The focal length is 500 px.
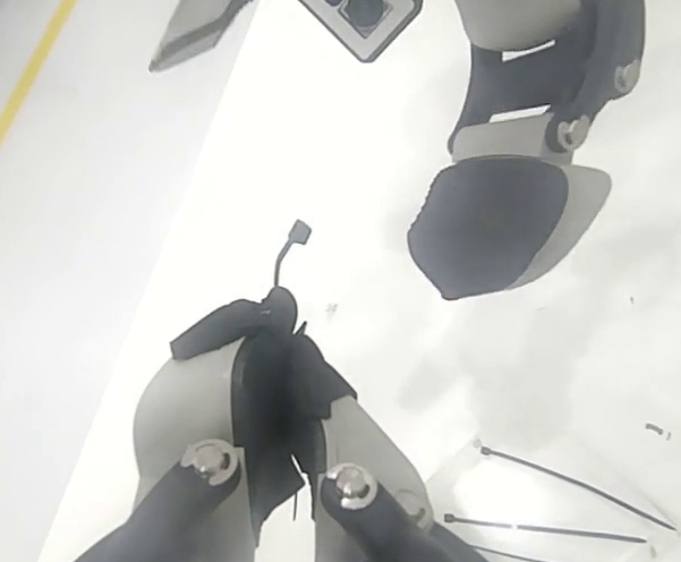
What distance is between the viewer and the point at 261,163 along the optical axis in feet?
1.541

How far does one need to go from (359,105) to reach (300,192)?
0.090 m

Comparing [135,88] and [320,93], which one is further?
[135,88]

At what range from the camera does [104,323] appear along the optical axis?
133.3cm

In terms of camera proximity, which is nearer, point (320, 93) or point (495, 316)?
point (495, 316)

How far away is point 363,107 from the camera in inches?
18.13

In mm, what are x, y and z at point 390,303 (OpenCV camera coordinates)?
(33, 19, 368)

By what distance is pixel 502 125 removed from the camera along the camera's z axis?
6.38 inches

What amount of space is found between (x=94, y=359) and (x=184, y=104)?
827 mm

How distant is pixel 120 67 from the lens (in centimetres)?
180.5

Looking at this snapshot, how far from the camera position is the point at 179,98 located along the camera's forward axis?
63.88 inches

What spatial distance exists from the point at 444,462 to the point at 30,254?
5.427 feet

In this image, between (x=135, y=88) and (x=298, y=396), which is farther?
(x=135, y=88)

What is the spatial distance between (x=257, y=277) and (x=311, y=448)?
319mm

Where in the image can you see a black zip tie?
[299,233]

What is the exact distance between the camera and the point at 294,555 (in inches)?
11.97

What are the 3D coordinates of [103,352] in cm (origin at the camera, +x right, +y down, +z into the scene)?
(-64.9, 20.0, 129.3)

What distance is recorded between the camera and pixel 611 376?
11.95 inches
